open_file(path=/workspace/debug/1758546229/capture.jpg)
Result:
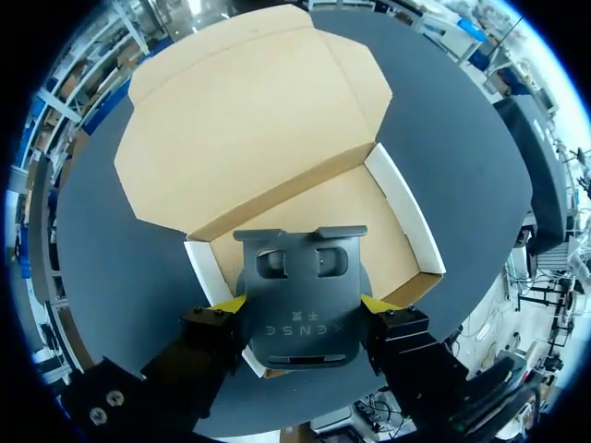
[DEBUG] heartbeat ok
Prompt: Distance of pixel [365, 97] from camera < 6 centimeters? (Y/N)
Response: N.

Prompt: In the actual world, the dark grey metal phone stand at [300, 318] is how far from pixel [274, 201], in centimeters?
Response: Approximately 11.7 centimeters.

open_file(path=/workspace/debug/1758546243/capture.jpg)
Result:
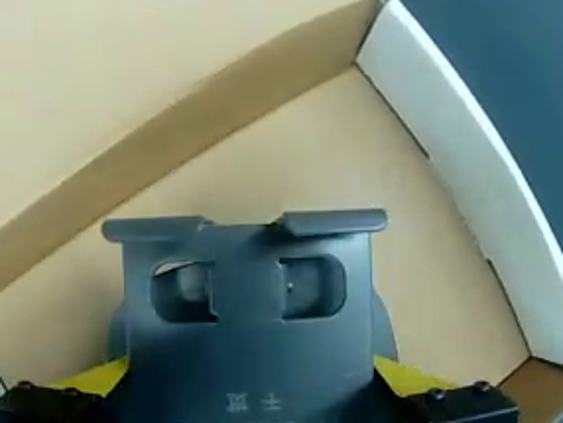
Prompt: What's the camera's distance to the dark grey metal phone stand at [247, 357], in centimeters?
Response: Approximately 9.4 centimeters.

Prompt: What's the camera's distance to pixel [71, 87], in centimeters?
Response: Approximately 9.8 centimeters.

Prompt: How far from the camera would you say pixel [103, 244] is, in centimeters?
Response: Approximately 14.0 centimeters.

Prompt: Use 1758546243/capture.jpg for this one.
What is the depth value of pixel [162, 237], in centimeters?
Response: Approximately 9.3 centimeters.

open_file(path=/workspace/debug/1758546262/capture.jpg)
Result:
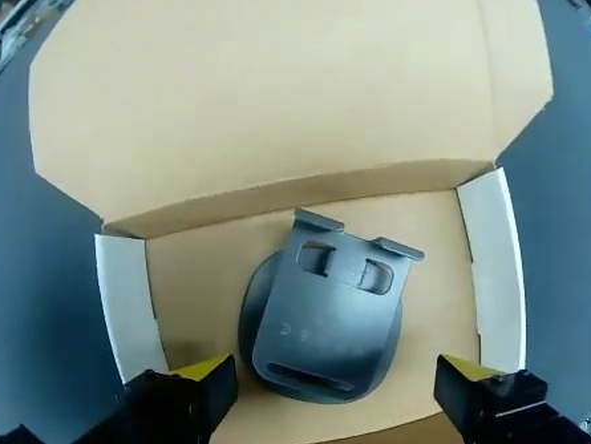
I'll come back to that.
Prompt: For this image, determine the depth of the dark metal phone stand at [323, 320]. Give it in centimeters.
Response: Approximately 12.1 centimeters.

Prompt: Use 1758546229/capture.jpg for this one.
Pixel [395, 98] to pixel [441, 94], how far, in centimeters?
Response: Approximately 13.0 centimeters.

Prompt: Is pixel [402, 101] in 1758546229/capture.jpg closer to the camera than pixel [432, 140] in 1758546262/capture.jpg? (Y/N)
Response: N.

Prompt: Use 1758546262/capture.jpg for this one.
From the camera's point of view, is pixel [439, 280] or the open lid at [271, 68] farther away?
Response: Pixel [439, 280].

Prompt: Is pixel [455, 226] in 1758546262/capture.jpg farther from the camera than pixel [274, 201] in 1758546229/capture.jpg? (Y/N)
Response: N.

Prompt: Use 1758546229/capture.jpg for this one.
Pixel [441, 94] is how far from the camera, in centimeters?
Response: Approximately 22.4 centimeters.

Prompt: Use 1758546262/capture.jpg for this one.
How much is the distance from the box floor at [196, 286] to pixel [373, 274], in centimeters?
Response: Approximately 9.5 centimeters.

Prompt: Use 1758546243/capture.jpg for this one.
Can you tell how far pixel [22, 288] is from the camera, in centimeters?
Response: Approximately 13.6 centimeters.

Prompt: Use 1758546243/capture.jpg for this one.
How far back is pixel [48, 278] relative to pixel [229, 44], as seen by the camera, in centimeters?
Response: Approximately 3.0 centimeters.

